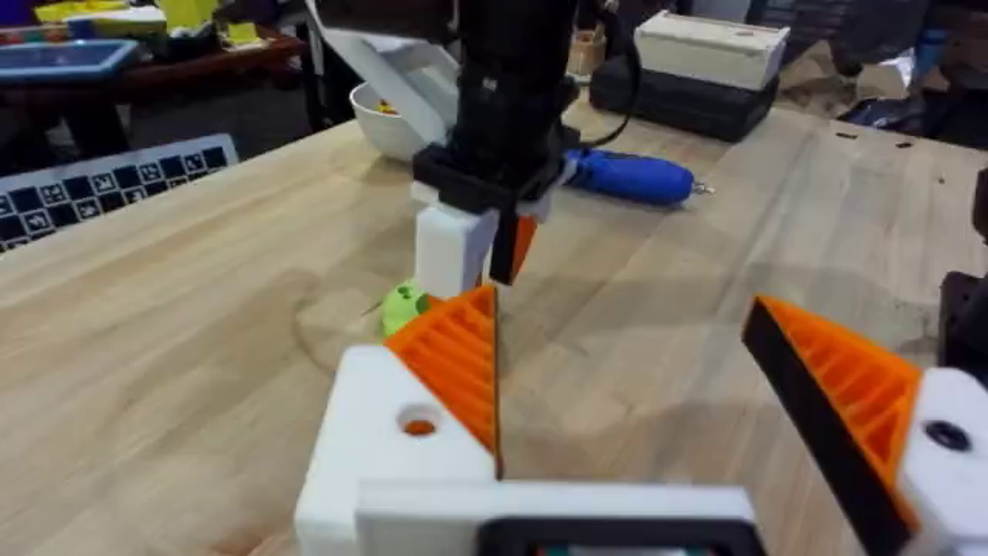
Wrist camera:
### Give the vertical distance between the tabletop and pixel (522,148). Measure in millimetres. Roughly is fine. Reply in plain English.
Relative to the tabletop, the height of pixel (522,148) is 168mm.

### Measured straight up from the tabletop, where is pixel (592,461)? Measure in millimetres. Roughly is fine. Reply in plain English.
Measured up from the tabletop, pixel (592,461) is at 0mm.

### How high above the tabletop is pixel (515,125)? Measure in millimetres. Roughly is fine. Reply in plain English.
Measured up from the tabletop, pixel (515,125) is at 181mm.

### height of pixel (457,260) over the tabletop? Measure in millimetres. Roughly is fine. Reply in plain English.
Pixel (457,260) is 101mm above the tabletop.

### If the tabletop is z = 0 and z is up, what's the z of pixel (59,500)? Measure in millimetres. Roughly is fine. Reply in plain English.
Pixel (59,500) is 0mm above the tabletop.

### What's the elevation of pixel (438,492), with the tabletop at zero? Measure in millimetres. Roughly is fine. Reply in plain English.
Pixel (438,492) is 213mm above the tabletop.

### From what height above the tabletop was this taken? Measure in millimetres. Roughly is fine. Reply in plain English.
The lens's height over the tabletop is 289mm.

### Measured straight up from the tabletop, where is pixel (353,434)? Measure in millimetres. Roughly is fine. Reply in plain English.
Measured up from the tabletop, pixel (353,434) is at 206mm.

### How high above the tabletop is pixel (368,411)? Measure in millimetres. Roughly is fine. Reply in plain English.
Pixel (368,411) is 205mm above the tabletop.

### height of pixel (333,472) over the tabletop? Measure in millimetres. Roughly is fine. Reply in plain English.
Pixel (333,472) is 207mm above the tabletop.

